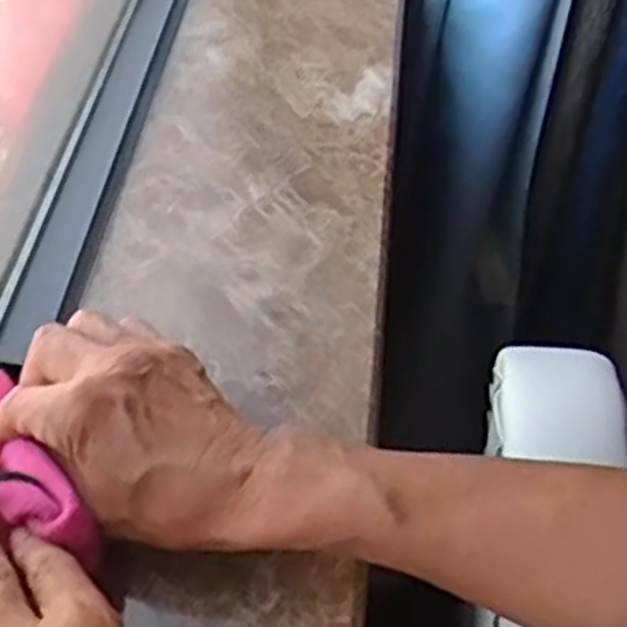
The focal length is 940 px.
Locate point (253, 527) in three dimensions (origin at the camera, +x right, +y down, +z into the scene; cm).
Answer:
(-2.3, 8.2, 36.9)

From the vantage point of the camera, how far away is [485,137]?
774 millimetres

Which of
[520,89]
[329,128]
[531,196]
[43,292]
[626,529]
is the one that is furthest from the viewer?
[531,196]

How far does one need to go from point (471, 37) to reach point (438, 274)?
0.778 feet

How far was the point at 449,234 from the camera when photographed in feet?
2.801

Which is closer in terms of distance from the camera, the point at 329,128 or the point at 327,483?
the point at 327,483

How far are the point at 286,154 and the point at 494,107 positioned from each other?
0.252m

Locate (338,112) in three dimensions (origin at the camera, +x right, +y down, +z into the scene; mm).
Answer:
(16, -128, 591)

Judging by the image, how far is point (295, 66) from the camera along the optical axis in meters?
0.624

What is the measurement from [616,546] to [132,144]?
1.199ft

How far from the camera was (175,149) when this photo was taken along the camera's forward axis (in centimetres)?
57.2

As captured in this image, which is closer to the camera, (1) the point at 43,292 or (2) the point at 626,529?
(2) the point at 626,529

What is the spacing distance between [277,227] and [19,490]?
21.7cm

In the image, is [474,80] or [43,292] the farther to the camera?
[474,80]

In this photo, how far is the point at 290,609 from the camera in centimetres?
39.2

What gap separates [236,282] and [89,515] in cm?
16.7

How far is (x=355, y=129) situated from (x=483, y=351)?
1.322 feet

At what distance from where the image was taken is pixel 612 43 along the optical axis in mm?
700

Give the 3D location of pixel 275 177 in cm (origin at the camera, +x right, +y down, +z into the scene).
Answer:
(-2.3, -8.2, 55.7)

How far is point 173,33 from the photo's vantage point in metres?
0.648

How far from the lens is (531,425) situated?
463 mm

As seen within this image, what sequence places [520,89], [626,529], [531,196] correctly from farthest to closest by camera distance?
[531,196], [520,89], [626,529]

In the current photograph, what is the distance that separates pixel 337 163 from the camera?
56.3 centimetres
